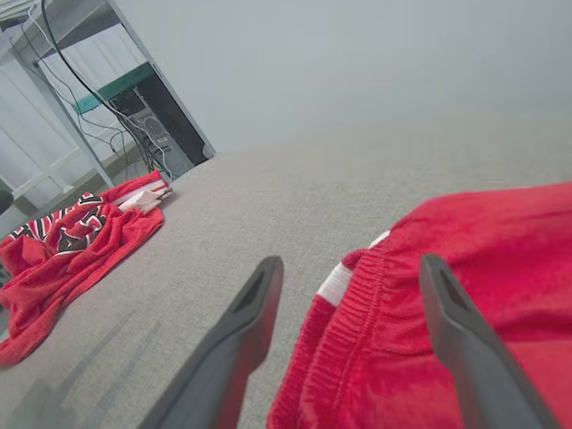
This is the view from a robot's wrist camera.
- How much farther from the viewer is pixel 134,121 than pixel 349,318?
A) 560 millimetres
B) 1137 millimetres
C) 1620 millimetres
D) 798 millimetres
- C)
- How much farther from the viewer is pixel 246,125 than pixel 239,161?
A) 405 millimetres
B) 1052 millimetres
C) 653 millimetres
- A)
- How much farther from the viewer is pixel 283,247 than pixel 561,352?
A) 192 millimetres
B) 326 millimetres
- A)
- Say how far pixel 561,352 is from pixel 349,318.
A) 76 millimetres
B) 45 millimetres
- A)
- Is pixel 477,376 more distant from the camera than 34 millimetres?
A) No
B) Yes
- B)
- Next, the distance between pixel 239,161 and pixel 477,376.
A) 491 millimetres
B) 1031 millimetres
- A)
